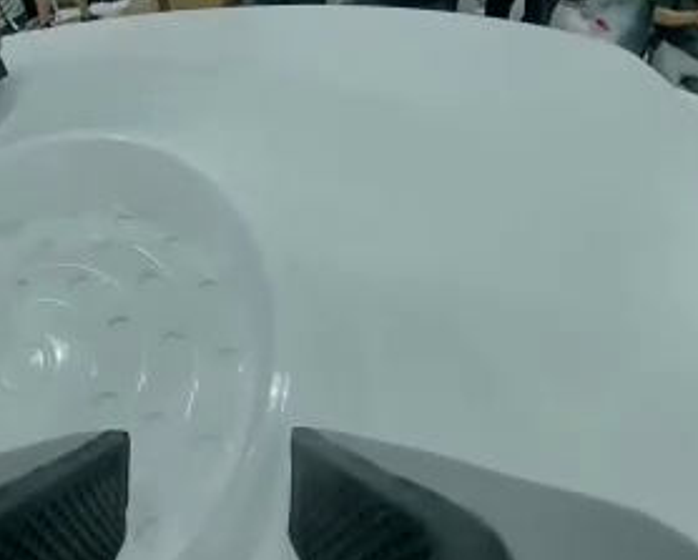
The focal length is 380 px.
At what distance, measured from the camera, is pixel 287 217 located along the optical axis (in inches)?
7.74

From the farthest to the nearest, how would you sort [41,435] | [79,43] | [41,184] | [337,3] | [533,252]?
[337,3] → [79,43] → [533,252] → [41,184] → [41,435]

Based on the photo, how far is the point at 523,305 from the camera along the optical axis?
0.612 ft

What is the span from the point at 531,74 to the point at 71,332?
415mm

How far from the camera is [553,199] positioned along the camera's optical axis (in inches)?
9.18

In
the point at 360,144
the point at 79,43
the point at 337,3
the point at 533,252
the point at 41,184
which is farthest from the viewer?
the point at 337,3

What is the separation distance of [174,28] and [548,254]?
41.5 centimetres

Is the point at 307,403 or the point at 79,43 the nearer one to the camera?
the point at 307,403

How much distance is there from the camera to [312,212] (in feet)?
0.659

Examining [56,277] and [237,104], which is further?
[237,104]

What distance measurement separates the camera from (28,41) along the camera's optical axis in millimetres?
320

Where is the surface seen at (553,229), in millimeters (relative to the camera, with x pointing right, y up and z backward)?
(117, 26, -218)

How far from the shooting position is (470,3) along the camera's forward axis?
2030 millimetres

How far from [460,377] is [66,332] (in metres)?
0.174

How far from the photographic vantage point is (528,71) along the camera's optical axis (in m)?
0.336

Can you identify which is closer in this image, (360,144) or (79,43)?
(360,144)

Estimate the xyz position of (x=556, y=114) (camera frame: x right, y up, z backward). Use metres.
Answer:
(0.174, 0.126, -0.295)

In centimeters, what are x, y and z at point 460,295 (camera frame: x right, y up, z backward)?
(5.2, -0.7, -18.4)

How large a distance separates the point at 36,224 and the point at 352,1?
2227 mm

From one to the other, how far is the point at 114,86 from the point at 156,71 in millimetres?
42

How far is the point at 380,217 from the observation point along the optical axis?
205mm

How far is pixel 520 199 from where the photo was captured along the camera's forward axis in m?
0.229

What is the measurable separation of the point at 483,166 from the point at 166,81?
0.254 m
